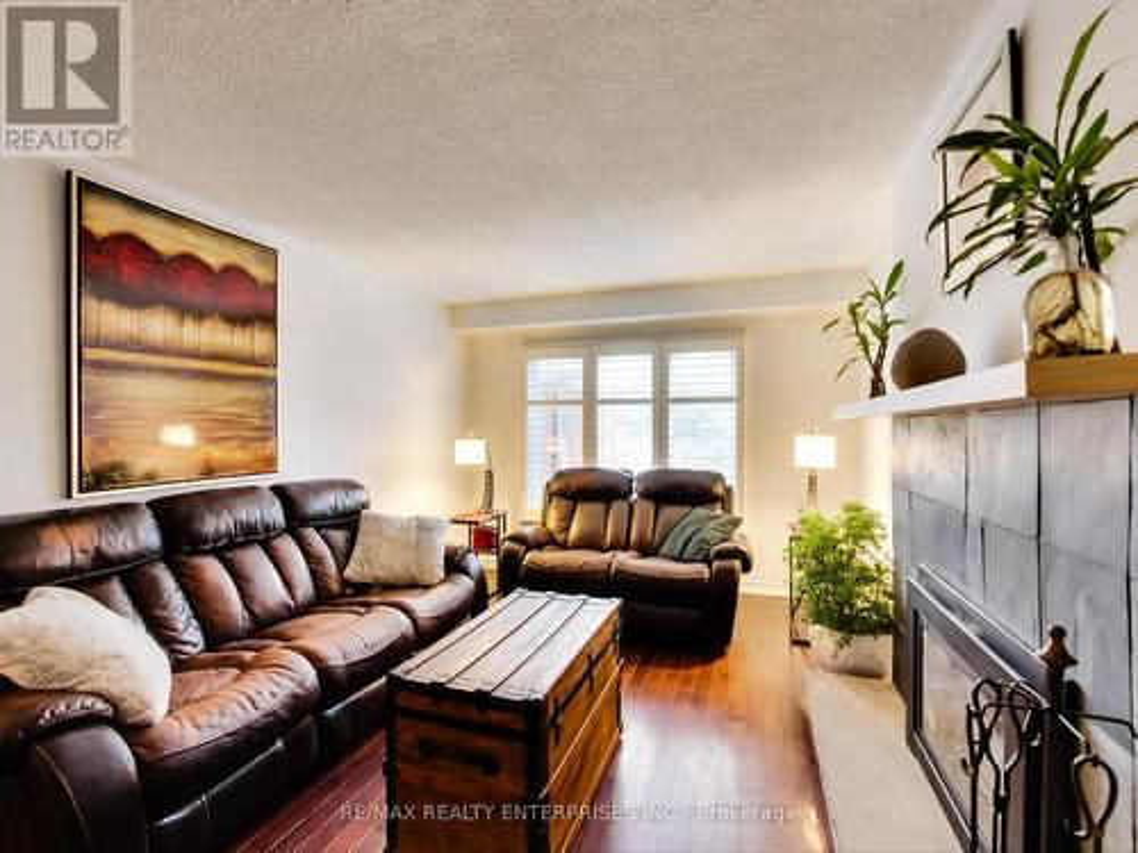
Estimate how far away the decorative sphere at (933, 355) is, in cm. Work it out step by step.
Edge pixels: (889, 374), (964, 355)
Real size ≈ 24.4 cm
Size in pixels = √((964 - 889)² + (374 - 355)²) = 77 px
Focal length ≈ 550 px
Distance = focal length · real size / size in pixels = 550 · 24.4 / 77 = 174.3 cm
